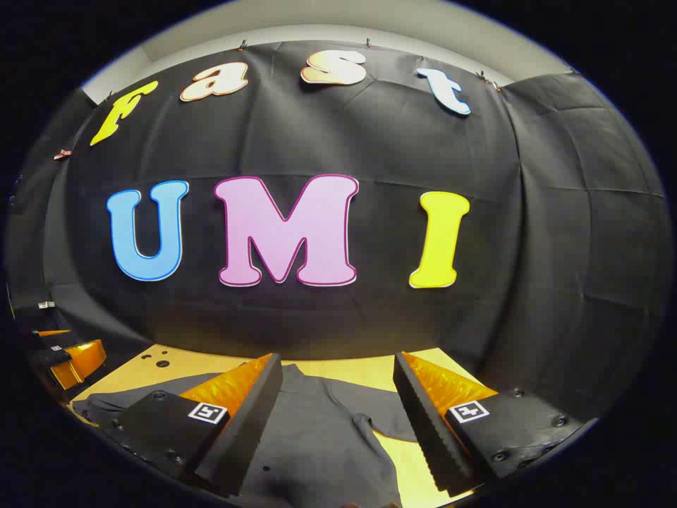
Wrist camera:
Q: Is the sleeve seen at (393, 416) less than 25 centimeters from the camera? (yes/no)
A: no
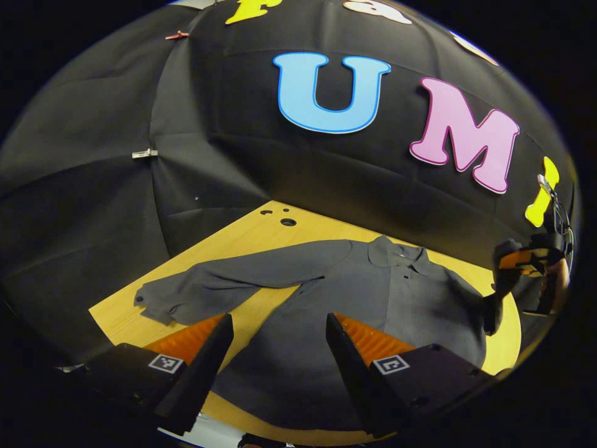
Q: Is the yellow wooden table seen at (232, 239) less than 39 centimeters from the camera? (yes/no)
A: no
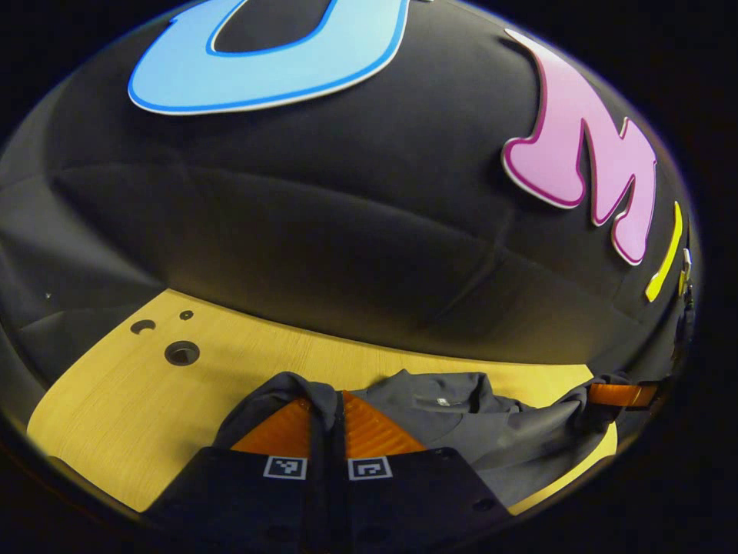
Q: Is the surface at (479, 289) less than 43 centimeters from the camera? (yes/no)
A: yes
